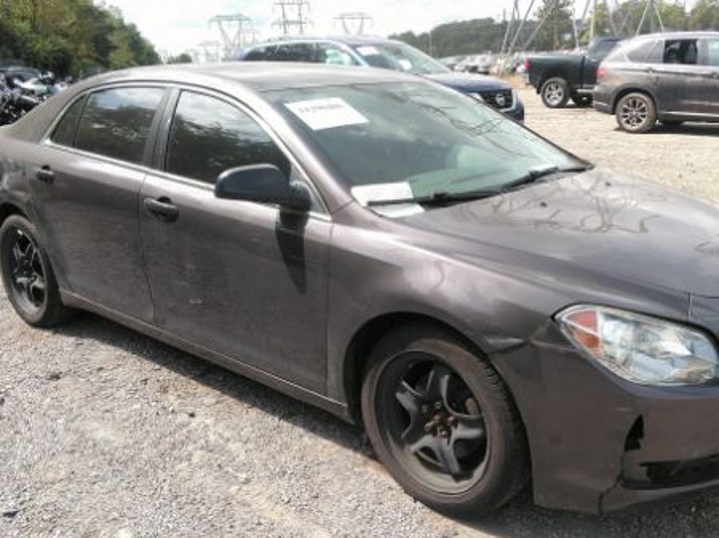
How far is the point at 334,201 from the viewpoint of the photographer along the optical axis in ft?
9.68

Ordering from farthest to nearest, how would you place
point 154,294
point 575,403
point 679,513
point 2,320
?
point 2,320, point 154,294, point 679,513, point 575,403

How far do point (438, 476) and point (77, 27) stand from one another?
2483 inches

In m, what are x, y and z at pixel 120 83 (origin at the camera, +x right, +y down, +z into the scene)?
(-1.28, -0.99, 4.15)

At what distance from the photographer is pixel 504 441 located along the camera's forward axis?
2.50m

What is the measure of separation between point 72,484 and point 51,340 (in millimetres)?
1637

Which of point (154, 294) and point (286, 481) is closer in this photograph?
point (286, 481)

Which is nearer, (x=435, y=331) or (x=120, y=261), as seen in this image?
(x=435, y=331)

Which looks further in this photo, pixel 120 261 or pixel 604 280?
pixel 120 261

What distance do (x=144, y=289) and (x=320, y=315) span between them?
3.97 feet

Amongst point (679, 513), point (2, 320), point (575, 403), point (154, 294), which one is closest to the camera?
point (575, 403)

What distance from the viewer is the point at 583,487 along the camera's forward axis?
7.91 feet

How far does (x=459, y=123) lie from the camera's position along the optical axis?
368cm

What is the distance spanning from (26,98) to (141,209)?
1446 centimetres

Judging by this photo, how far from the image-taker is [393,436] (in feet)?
9.58

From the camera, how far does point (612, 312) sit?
2.32 metres

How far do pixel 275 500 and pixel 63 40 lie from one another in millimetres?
61138

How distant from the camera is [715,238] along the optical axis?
9.22 feet

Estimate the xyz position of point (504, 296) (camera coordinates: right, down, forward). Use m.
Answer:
(0.47, 0.09, 2.44)

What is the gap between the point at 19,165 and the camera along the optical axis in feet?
14.8

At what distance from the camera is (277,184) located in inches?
116

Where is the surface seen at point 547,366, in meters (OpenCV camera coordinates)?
(0.59, 0.30, 2.35)

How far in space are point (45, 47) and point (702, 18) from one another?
57540 millimetres
